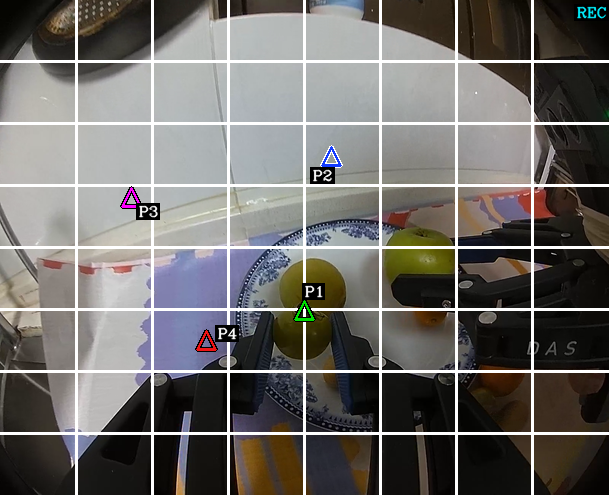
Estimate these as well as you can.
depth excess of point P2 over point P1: 129 mm
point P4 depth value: 174 mm
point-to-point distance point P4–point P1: 114 mm
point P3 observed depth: 195 mm
